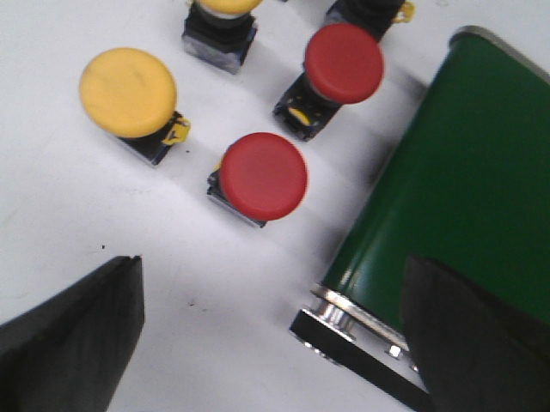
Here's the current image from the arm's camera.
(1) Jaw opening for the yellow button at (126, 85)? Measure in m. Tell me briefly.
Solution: Close to 0.037 m.
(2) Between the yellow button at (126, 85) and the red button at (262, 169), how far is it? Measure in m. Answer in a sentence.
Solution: It's about 0.065 m.
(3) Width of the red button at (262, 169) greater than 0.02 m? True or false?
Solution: True.
